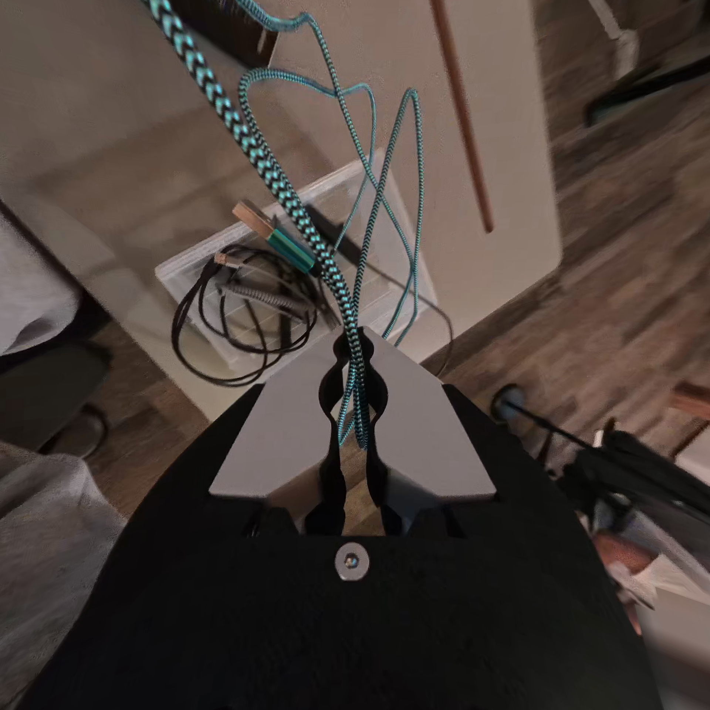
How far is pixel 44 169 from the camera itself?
315 millimetres

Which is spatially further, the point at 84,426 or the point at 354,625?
the point at 84,426

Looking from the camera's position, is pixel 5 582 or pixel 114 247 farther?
pixel 114 247

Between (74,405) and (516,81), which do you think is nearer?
(74,405)

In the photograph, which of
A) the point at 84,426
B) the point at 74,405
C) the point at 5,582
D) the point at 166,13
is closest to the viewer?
the point at 166,13

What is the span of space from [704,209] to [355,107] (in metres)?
2.93

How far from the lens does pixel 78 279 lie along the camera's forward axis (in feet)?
1.16

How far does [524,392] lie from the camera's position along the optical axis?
1874 millimetres

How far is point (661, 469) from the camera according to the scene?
138.1 cm

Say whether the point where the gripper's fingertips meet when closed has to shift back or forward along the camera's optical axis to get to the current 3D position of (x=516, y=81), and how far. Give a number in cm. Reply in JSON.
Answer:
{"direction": "forward", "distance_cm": 33.3}

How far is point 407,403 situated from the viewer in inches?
3.48

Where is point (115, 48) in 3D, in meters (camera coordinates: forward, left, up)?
(0.308, 0.248, 0.317)

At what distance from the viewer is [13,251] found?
0.32 meters

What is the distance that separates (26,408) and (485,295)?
0.74 metres

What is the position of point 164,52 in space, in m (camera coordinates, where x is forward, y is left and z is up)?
(0.323, 0.206, 0.328)

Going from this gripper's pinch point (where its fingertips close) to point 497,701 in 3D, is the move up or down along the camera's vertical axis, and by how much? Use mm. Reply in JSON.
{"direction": "down", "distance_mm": 57}

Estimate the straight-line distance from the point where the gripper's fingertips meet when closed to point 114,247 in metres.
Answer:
0.37

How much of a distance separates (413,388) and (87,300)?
0.60 metres

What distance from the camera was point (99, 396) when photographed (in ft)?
3.32

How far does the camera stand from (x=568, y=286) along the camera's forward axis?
1.73 meters

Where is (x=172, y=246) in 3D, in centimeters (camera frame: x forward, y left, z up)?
(37.8, 23.2, 13.7)

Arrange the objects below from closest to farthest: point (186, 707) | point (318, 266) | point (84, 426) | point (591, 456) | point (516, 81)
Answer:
point (186, 707) < point (318, 266) < point (516, 81) < point (84, 426) < point (591, 456)

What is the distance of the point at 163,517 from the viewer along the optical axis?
6.0 cm

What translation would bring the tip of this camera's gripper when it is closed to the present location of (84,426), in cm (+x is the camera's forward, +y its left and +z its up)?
(83.2, 89.4, -25.0)

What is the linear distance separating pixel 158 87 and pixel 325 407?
0.44 meters

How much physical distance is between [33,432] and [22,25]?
1.450 ft

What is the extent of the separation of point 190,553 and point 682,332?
357.7 centimetres
